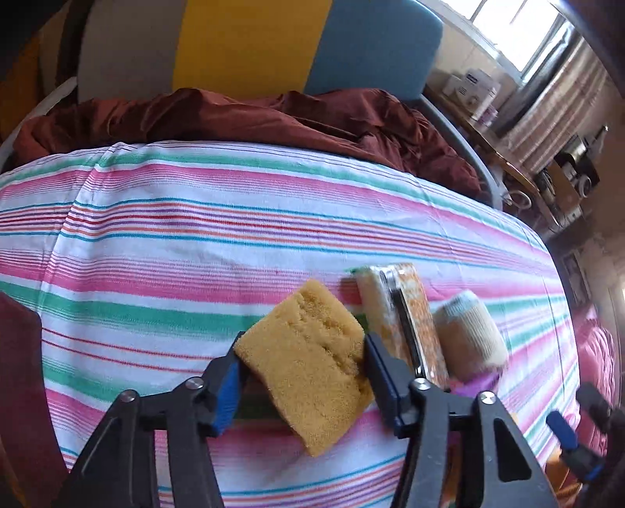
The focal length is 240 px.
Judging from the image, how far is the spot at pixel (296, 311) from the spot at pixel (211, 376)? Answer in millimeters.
Approximately 48 millimetres
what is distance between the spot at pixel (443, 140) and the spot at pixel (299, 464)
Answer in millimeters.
Approximately 609 millimetres
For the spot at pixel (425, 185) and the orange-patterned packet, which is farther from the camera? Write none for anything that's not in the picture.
The spot at pixel (425, 185)
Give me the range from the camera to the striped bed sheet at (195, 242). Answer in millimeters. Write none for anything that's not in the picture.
Approximately 138 millimetres
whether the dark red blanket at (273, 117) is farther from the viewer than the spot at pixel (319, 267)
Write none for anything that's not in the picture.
Yes
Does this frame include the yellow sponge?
Yes
